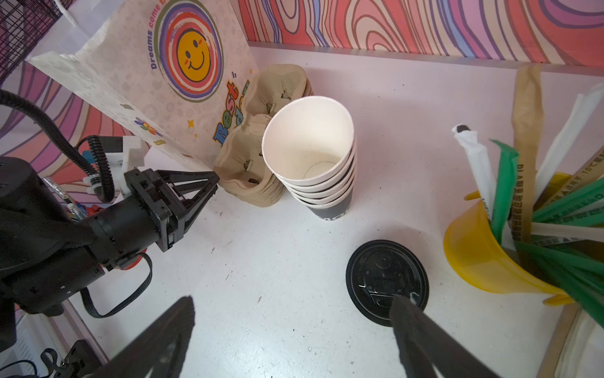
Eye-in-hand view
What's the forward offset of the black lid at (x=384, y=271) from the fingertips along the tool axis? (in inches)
5.4 in

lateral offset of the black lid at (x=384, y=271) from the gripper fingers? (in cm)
Right by 11.8 cm

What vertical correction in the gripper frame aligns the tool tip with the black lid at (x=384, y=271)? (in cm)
Down by 12.3 cm

